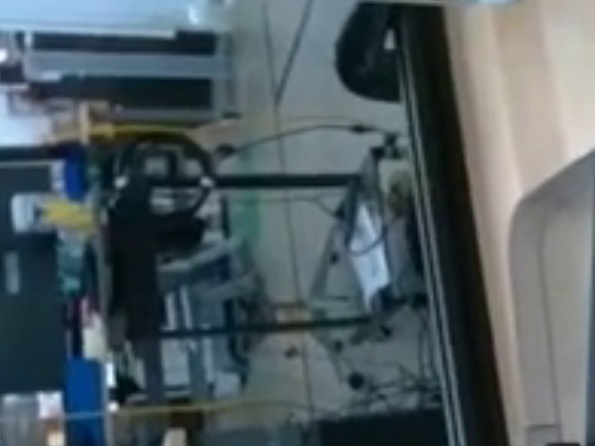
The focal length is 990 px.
point (53,212) depth estimate (meters)	2.98
point (56,7) depth estimate (meters)	4.42
point (288,395) depth estimate (meters)	3.25
point (19,270) depth estimate (meters)	2.97
point (157,230) depth estimate (meters)	3.09
point (166,270) depth estimate (meters)	3.22
viewer distance to point (480,294) (meters)	0.41
point (53,212) to point (19,270) dist (meters)	0.18
